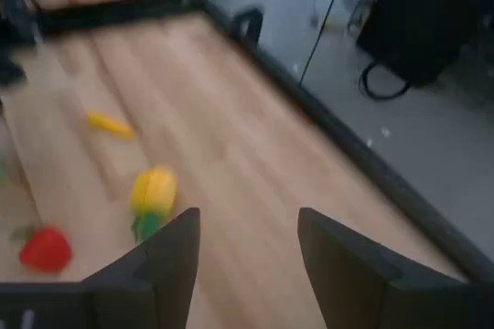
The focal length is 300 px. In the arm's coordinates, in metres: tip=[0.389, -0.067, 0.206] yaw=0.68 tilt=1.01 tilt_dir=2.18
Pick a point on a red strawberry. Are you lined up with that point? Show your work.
Red strawberry: at (46, 252)
Where the gripper would land if it went straight down: (210, 323)
Offset right in the image ≈ -0.158 m
Offset up in the image ≈ 0.051 m
Image right, in the arm's axes = (cos(yaw), sin(yaw)) = (cos(0.68), sin(0.68)) = (0.778, 0.629)
Image up, in the arm's axes = (-sin(yaw), cos(yaw)) = (-0.629, 0.778)
Move = offset right × image right + offset up × image up = -0.158 × (0.778, 0.629) + 0.051 × (-0.629, 0.778) = (-0.155, -0.060) m
New position = tip + move = (0.389, -0.067) + (-0.155, -0.060) = (0.234, -0.127) m
Distance to move = √((-0.155)² + (-0.060)²) = 0.166 m
Lined up (within 0.02 m)? 0.166 ≥ 0.02, so no
